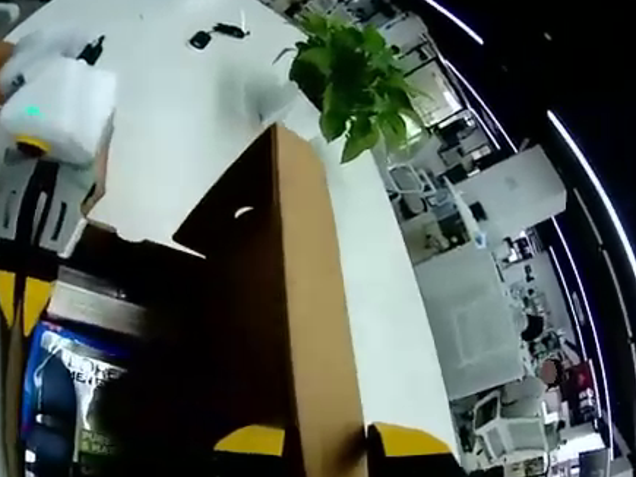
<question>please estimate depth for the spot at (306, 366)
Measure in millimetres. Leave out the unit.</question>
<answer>108</answer>
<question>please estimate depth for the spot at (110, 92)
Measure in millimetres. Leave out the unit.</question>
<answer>160</answer>
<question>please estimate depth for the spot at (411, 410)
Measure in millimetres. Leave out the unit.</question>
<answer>589</answer>
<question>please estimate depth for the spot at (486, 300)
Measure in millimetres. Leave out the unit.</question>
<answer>886</answer>
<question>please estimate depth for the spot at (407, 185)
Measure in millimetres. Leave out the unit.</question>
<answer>3045</answer>
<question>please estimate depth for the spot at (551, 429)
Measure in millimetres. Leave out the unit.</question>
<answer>2061</answer>
